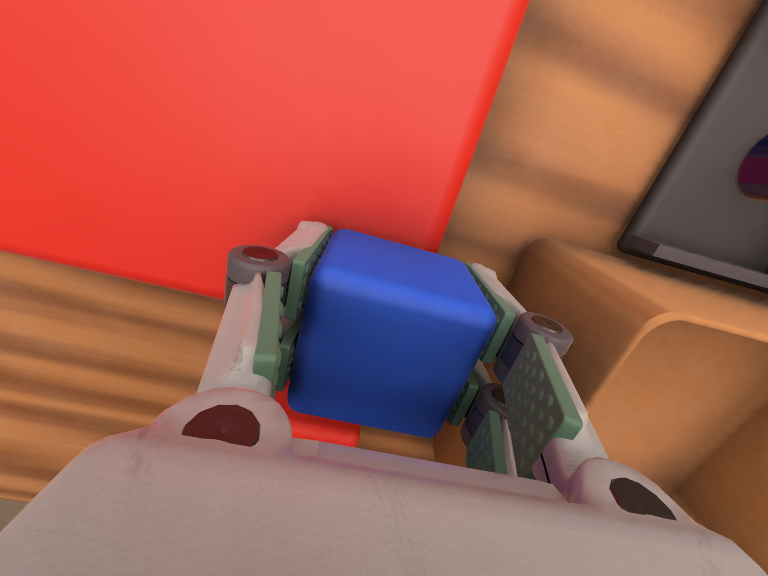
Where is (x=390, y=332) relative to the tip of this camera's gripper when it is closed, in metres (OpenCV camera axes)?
(0.001, 0.004, -0.035)

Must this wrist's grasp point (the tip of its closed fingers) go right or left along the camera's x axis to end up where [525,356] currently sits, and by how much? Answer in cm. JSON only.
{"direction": "right", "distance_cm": 3.7}

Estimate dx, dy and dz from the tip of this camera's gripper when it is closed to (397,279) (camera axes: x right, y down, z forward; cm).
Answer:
(0.3, -1.3, -3.4)

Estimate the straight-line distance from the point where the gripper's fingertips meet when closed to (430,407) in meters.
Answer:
0.041

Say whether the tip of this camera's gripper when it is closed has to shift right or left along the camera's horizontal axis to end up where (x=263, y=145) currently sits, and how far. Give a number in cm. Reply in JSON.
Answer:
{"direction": "left", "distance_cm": 4.7}

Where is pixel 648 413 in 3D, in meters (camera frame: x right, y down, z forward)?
(0.198, 0.094, 0.231)

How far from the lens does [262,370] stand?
0.051 m

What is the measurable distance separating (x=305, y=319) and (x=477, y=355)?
0.056 meters

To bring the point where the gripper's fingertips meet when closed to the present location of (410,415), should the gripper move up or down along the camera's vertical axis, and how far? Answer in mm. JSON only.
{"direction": "down", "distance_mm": 35}

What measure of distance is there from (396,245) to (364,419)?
67mm

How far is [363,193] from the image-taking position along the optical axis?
0.410 feet

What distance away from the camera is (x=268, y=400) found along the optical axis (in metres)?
0.042

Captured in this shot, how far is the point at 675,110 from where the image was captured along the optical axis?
0.151 m

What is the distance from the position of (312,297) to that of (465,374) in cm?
5.6

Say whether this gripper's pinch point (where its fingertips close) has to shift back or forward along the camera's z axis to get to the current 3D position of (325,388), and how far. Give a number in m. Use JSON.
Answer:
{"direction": "back", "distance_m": 0.025}

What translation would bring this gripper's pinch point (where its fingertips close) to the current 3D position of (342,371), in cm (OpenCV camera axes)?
(-1.4, 1.7, -2.8)

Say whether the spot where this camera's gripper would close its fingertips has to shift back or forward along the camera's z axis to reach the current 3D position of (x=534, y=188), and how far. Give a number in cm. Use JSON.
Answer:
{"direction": "forward", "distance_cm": 3.7}

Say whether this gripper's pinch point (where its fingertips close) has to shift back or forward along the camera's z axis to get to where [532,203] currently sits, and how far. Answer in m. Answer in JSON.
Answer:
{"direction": "forward", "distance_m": 0.040}

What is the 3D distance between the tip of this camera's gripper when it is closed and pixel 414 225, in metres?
0.038

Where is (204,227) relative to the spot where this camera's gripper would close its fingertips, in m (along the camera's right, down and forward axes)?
(-0.077, -0.036, 0.002)
